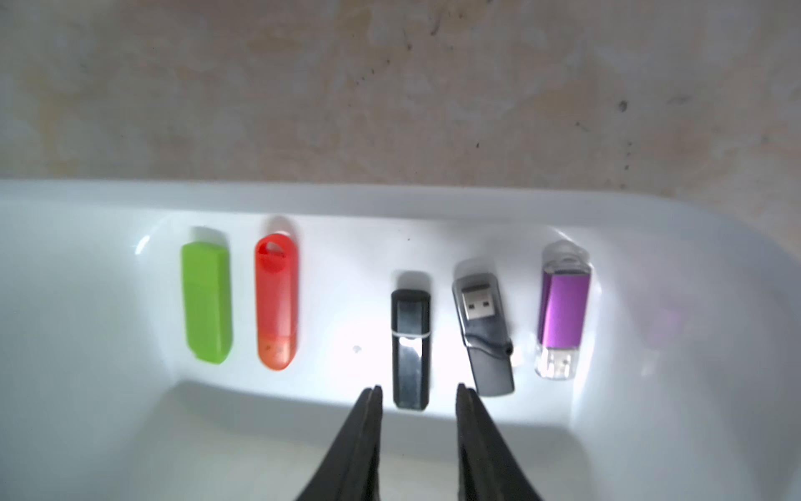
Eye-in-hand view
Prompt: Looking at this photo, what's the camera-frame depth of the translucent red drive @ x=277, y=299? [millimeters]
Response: 131 mm

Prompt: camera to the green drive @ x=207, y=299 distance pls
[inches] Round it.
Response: 5 in

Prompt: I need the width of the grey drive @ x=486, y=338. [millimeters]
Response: 19 mm

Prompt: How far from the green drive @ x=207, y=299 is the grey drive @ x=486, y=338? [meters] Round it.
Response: 0.13 m

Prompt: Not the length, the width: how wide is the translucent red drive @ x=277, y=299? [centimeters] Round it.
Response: 2 cm

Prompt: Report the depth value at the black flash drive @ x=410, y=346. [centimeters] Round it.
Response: 13 cm

